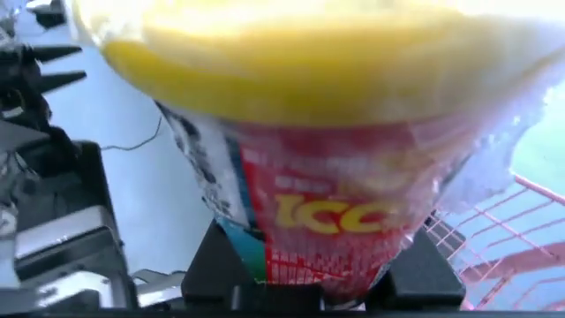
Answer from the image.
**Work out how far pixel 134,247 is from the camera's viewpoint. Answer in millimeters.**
1229 millimeters or so.

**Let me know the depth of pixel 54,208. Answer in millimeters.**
516 millimeters, roughly.

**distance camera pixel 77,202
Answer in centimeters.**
Somewhere near 52.8 centimeters.

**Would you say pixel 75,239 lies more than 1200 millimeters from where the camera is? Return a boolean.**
False

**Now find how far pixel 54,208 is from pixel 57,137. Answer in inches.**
About 5.3 inches.

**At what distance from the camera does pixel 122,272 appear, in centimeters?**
About 46.4 centimeters.

